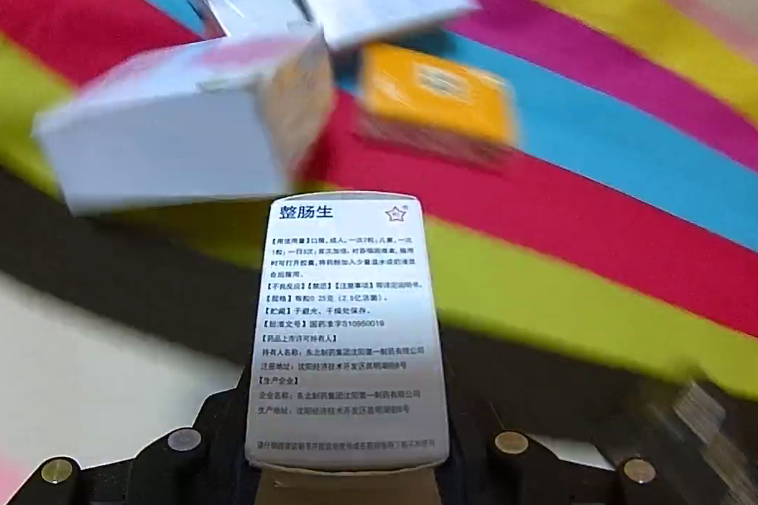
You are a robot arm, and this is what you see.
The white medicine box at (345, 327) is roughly 3.9 centimeters across.
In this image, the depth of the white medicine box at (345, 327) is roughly 9.3 centimeters.
